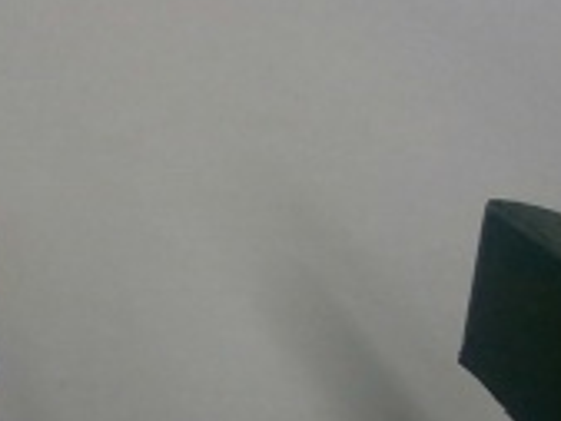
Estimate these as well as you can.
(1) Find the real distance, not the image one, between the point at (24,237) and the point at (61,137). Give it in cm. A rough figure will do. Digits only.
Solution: 3
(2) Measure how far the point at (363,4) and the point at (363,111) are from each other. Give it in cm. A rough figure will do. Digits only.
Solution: 3
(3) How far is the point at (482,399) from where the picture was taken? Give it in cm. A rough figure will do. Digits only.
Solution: 15
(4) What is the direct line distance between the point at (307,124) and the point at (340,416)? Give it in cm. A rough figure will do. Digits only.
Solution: 7
